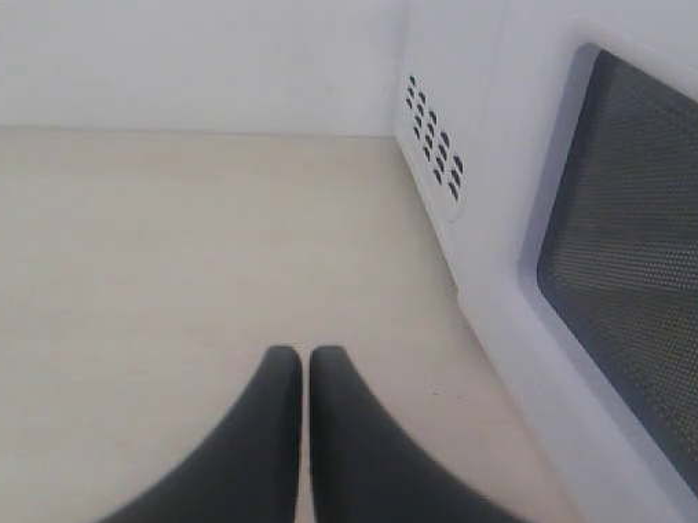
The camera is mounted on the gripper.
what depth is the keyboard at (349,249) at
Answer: I don't see the keyboard anywhere in the frame.
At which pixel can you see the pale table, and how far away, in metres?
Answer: (80,288), 0.447 m
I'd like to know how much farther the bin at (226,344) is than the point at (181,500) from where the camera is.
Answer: I'd need a view that shows the bin, and this one doesn't.
